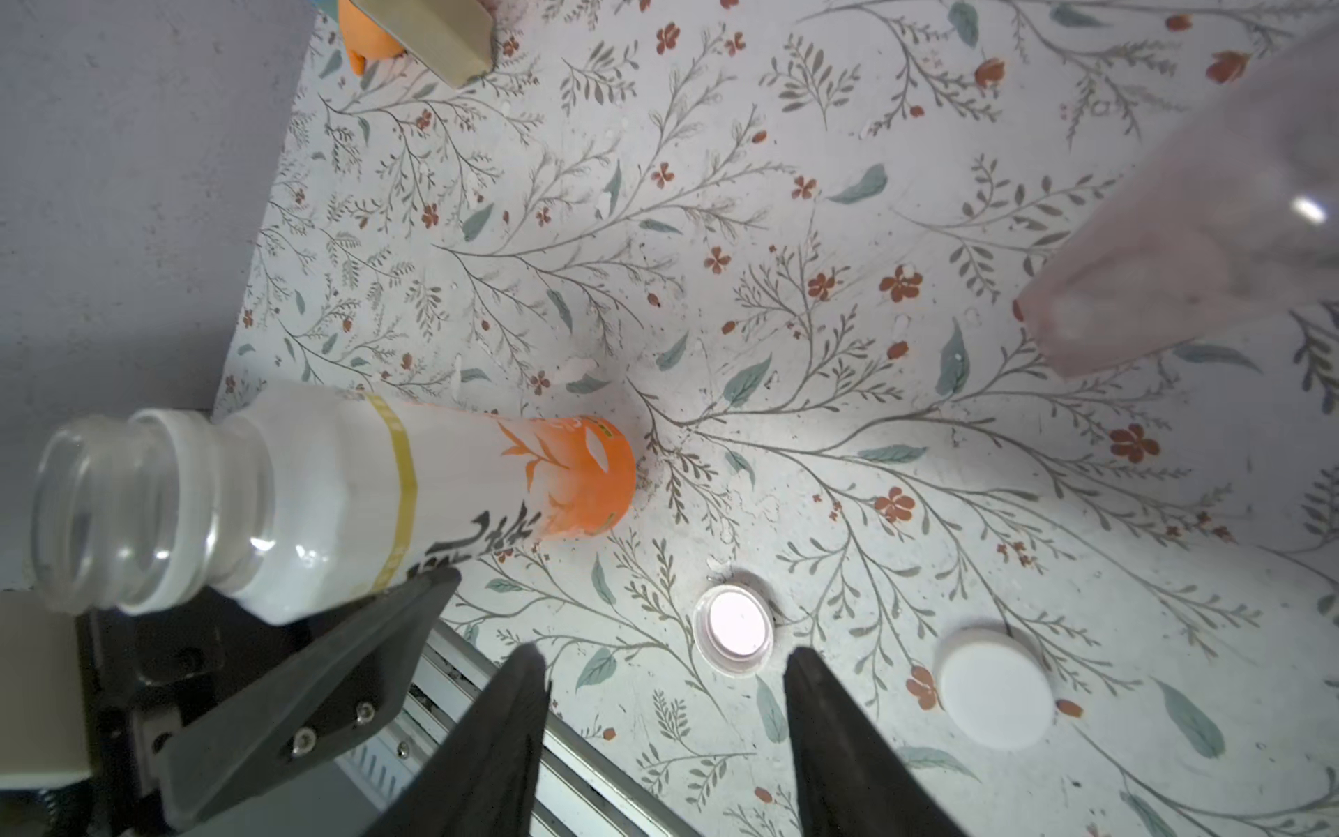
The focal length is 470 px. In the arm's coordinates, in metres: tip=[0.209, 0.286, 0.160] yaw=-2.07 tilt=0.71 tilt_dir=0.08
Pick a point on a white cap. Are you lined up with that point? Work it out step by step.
White cap: at (997, 699)
Spot straight below the gripper: (797, 556)
Error right in the picture ≈ 0.078 m
Error up in the picture ≈ -0.044 m
Picture right, in the arm's axes = (cos(yaw), sin(yaw)) = (cos(-2.07), sin(-2.07)) = (-0.479, -0.878)
Picture up, in the arm's axes = (-sin(yaw), cos(yaw)) = (0.878, -0.479)
Move = error right * picture right + error up * picture up = 0.078 * (-0.479, -0.878) + (-0.044) * (0.878, -0.479) = (-0.076, -0.047) m
Goal = tip + move = (0.209, 0.286) + (-0.076, -0.047) = (0.133, 0.239) m
Distance to move = sqrt((-0.076)^2 + (-0.047)^2) = 0.089 m
Lined up (within 0.02 m)? 0.089 >= 0.02, so no
